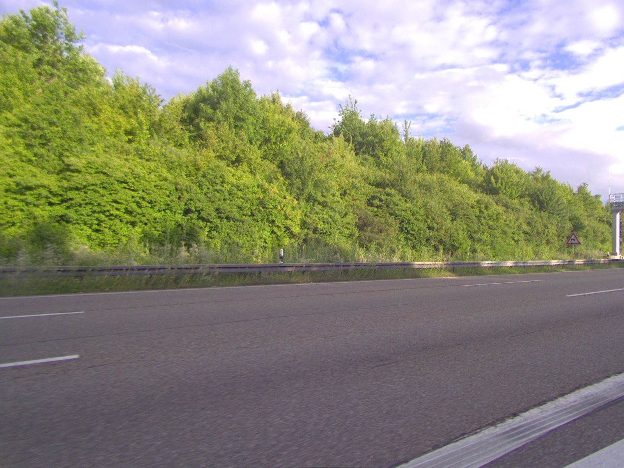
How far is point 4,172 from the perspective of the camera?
17317mm

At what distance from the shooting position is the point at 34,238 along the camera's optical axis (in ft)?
52.2

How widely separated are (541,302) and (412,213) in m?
17.7

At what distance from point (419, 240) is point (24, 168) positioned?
21996 millimetres

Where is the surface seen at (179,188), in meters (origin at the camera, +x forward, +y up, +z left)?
(19.72, 2.17, 6.63)

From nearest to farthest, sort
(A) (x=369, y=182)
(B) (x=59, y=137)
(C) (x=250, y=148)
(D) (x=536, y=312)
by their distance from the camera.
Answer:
1. (D) (x=536, y=312)
2. (B) (x=59, y=137)
3. (C) (x=250, y=148)
4. (A) (x=369, y=182)

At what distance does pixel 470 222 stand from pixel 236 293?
2339 centimetres

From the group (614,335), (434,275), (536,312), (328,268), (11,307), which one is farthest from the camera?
(434,275)

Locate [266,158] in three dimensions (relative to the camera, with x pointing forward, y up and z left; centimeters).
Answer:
(3124, 589, 363)

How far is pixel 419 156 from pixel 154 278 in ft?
114

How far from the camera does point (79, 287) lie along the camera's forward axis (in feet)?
38.2

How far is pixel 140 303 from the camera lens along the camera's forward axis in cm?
888

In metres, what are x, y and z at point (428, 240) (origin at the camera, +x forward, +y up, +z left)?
(26.88, -0.42, -8.24)

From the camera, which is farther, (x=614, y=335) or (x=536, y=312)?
(x=536, y=312)

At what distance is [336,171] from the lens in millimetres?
28963

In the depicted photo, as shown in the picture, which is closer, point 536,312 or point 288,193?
point 536,312

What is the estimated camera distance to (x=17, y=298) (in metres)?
9.50

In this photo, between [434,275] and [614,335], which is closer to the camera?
[614,335]

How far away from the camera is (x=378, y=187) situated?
1086 inches

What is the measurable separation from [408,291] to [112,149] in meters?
17.0

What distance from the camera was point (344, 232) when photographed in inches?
945

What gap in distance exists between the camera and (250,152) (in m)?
25.8

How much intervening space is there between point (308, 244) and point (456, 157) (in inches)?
1298
